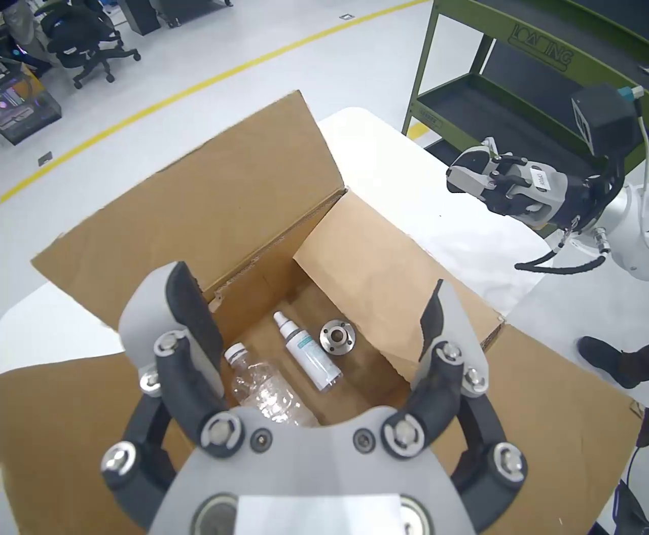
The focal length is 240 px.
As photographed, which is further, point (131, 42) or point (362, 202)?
point (131, 42)

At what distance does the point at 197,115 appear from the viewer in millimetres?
1629

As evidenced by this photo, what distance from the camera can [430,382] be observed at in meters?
0.073

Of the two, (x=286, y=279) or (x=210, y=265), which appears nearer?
(x=210, y=265)

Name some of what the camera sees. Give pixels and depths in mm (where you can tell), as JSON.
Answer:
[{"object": "clear plastic bottle", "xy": [264, 389]}, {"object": "small white spray bottle", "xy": [308, 352], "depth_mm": 353}, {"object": "round metal flange", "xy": [336, 338], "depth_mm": 379}, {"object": "open cardboard box", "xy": [217, 202], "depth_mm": 241}]

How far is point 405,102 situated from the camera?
5.212 ft

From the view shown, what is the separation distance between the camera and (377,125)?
23.37 inches

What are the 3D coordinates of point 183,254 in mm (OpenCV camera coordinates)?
(-132, -16, 238)

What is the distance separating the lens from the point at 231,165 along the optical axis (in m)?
0.239

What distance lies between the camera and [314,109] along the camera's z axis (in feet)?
5.221

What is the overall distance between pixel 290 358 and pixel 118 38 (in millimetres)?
3490

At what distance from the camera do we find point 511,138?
2.660 feet

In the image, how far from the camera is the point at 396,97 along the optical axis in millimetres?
1614

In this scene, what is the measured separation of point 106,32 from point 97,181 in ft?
4.973

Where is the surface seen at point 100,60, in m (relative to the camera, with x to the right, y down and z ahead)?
(-1.899, -1.844, 1.893)

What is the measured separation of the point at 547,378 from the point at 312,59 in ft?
7.992

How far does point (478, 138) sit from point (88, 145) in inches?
92.17

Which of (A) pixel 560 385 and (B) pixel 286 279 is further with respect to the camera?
(B) pixel 286 279
